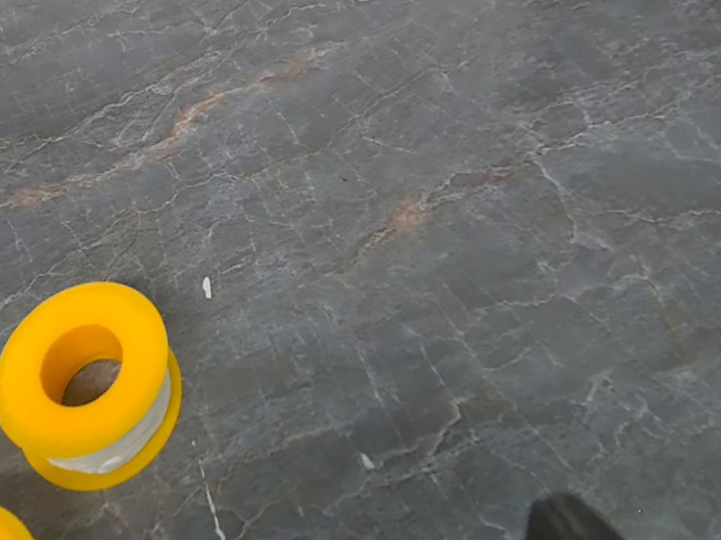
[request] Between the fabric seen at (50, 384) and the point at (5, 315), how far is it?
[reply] I can't tell, because I don't see any fabric.
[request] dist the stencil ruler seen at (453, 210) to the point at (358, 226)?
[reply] I don't see any stencil ruler in this image.
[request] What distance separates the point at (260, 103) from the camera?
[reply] 318mm
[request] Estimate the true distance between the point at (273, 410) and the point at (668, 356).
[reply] 134mm
